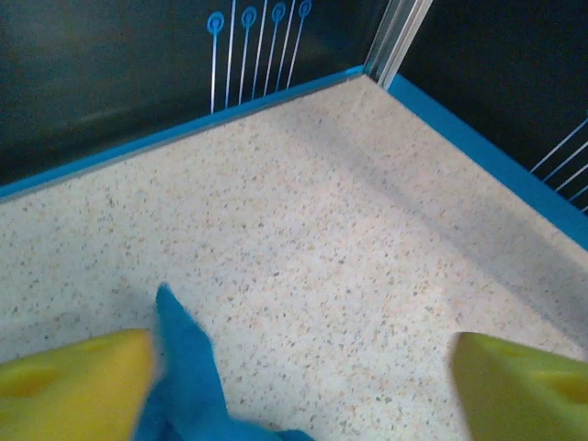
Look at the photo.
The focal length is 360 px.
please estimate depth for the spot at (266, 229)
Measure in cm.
30.0 cm

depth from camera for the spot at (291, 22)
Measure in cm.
36.9 cm

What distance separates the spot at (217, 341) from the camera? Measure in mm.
238 mm

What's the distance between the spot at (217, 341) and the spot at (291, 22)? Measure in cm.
31.9 cm

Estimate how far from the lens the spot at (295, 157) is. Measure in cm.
35.9 cm

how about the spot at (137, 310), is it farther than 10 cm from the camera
Yes

